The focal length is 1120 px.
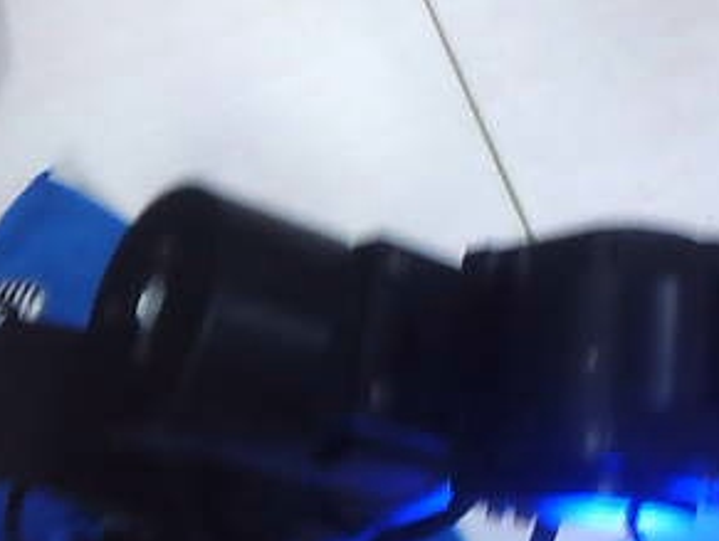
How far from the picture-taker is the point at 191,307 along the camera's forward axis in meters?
0.25

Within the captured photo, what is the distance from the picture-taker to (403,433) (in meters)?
0.26

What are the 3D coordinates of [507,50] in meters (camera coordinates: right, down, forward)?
(0.067, -0.100, 0.501)

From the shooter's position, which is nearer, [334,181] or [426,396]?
[426,396]

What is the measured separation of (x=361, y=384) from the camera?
0.25m

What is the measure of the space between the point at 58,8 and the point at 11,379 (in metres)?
0.23

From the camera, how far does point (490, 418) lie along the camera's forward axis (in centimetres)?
26.4

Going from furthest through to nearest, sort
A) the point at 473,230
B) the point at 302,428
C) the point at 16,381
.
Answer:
the point at 473,230
the point at 16,381
the point at 302,428

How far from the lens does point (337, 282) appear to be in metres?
0.26

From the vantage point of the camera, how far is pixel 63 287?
17.81 inches

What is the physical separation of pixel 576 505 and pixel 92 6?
341mm

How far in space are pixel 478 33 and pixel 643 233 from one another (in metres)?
0.27

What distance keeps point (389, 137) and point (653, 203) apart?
0.392 ft

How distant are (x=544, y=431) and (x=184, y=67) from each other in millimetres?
298

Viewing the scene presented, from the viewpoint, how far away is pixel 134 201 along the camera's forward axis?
18.71 inches

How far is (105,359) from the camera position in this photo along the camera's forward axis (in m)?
0.28

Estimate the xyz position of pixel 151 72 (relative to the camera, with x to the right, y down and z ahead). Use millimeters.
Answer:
(-91, -87, 490)

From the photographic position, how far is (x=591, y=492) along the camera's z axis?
0.24 m

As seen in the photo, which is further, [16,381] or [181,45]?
[181,45]

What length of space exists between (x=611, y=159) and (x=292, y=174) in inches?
5.53

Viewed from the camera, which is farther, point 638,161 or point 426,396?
point 638,161

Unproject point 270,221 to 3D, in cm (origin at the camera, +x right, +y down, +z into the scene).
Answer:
(-2.1, -1.2, 26.2)

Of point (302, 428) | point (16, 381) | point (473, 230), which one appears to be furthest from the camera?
point (473, 230)
